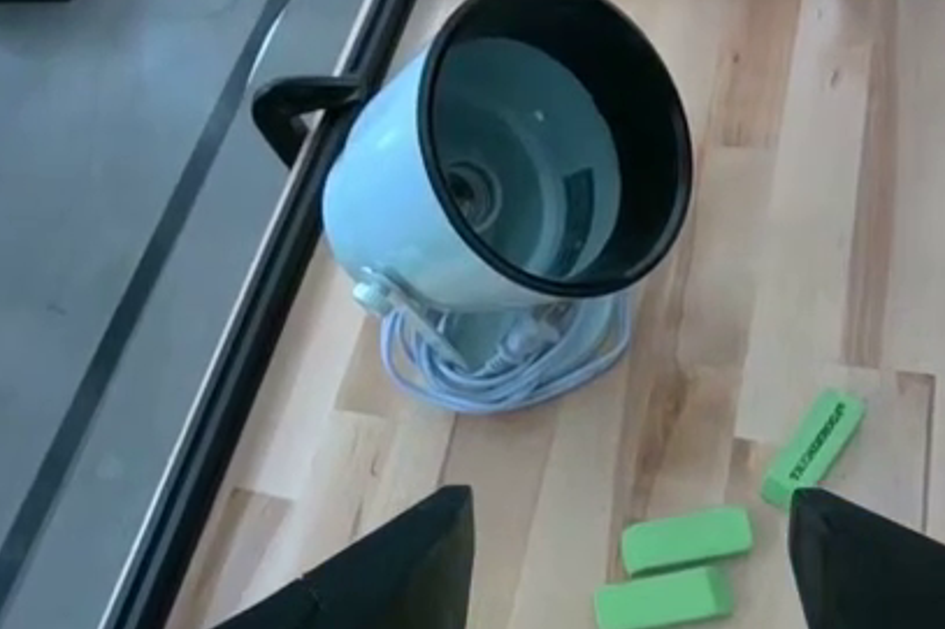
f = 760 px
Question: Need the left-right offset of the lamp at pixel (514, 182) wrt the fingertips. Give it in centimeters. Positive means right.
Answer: -3.4

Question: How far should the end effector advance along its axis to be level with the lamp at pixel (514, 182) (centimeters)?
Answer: 26.8

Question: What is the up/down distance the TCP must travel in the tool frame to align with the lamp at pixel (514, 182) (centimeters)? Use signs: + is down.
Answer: -2.5

